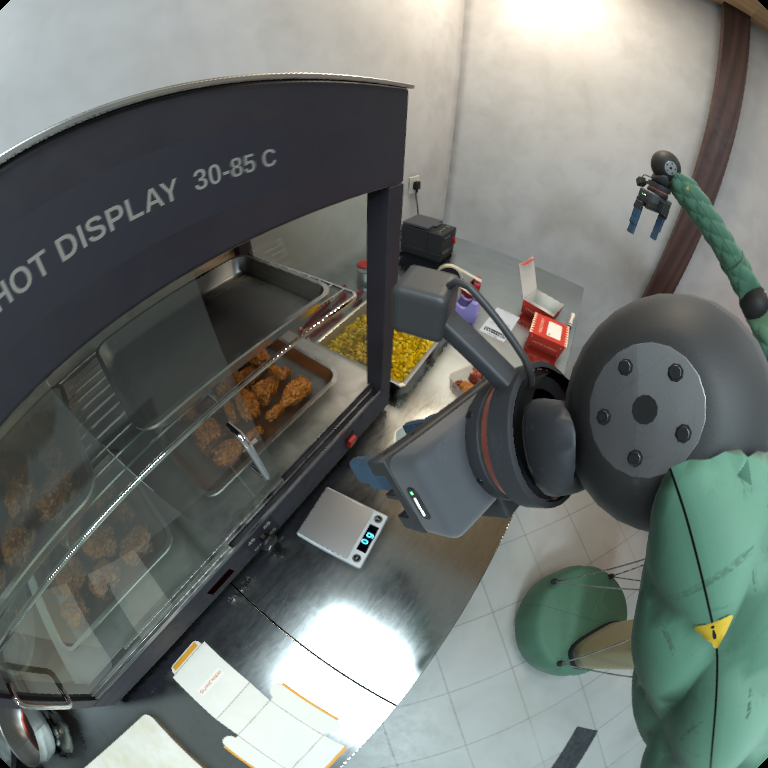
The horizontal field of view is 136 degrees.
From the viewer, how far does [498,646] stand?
102.2 centimetres

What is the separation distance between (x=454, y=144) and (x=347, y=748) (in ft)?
7.11

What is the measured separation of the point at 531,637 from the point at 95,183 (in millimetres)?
1579

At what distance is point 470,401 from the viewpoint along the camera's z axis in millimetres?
177

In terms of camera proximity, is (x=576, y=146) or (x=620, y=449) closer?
(x=620, y=449)

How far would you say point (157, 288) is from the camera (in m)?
0.18

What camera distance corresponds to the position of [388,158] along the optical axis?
31.1 cm

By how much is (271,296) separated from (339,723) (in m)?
0.72

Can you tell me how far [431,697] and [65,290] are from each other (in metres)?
1.60

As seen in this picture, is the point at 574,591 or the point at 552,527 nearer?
the point at 574,591

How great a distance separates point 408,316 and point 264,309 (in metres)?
0.42

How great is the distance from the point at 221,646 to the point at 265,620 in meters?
0.10

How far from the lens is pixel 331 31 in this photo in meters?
0.51

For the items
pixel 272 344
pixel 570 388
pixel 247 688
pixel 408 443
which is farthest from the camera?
pixel 272 344

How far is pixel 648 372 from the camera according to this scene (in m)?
0.07

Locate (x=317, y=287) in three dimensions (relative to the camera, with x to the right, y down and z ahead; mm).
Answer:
(-105, -152, 487)

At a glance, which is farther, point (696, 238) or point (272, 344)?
point (696, 238)

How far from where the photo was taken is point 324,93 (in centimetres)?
19.4

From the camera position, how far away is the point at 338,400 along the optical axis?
61.4 cm

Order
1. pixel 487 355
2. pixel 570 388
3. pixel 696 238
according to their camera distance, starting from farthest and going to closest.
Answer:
pixel 696 238 → pixel 487 355 → pixel 570 388

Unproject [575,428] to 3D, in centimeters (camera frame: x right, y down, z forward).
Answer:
(6.3, 1.5, 9.3)

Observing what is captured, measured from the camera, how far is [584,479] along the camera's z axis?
9.4 cm

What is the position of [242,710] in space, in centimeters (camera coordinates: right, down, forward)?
(-22.6, 52.1, 28.8)
